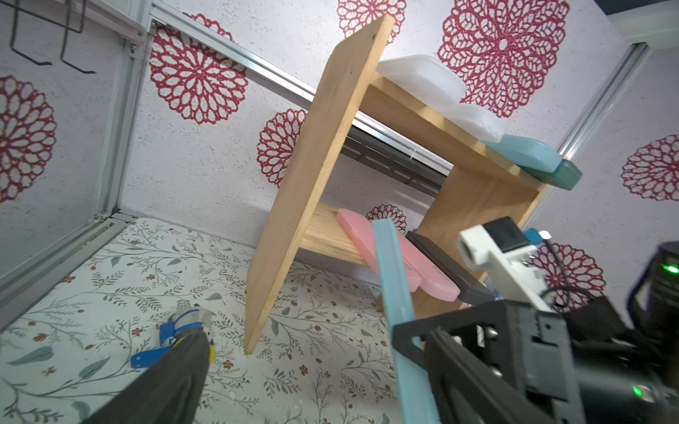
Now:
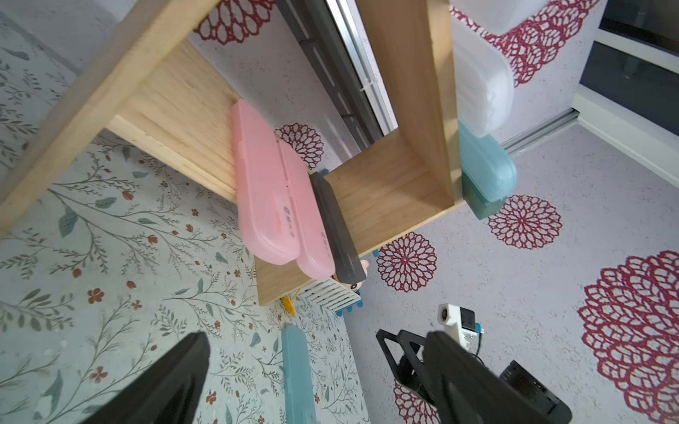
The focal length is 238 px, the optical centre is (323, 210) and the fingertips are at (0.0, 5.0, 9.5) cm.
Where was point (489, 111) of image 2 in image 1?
[487, 129]
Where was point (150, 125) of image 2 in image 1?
[313, 238]
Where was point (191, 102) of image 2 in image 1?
[319, 222]
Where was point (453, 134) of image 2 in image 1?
[485, 148]
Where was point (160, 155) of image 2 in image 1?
[322, 252]
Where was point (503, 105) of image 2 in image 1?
[493, 122]
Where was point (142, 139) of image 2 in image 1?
[313, 245]
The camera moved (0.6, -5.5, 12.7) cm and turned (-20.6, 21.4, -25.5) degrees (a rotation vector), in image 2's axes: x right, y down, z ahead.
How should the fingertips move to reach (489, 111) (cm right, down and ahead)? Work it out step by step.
Match in image 1: (487, 129)
Lens distortion: small, but non-square pixels can throw off triangulation
Depth ~ 18.6 cm
Right of the camera ~ 13.1 cm
Down from the camera ~ -7.3 cm
From the fingertips = (right, down, depth) - fingertips = (13.1, -7.3, 18.6) - (0.0, 5.0, 9.5) = (13.1, -12.3, 9.1) cm
Would closing now pinch that exact spot? no
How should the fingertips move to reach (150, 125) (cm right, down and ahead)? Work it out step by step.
Match in image 1: (313, 238)
Lens distortion: small
With the camera's turn undone = (313, 238) rotated by (20.6, -21.4, 25.5) degrees = (226, 122)
Shift in x = 226 - 150 = 76 px
Pixels from centre = 226 - 323 = -97 px
Depth = (focal length * move right - pixels from centre * move ahead) / shift = (238 * 0.6 - (-97) * 12.7) / 76 = (142.8 - (-1231.9)) / 76 = 1374.7 / 76 = 18.1 cm
Right of the camera ~ -13.2 cm
Down from the camera ~ -6.0 cm
From the fingertips = (right, down, depth) - fingertips = (-13.2, -6.0, 18.1) - (0.0, 5.0, 9.5) = (-13.2, -11.0, 8.6) cm
Would closing now pinch that exact spot? no
